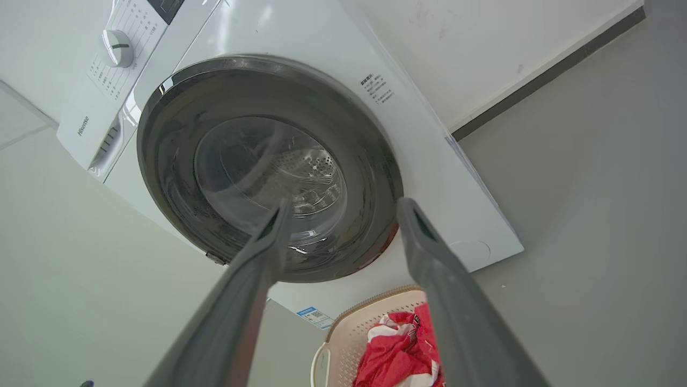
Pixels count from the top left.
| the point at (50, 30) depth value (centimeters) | 95 |
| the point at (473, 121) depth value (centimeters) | 98 |
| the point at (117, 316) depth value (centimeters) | 129 |
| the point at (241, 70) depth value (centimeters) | 35 |
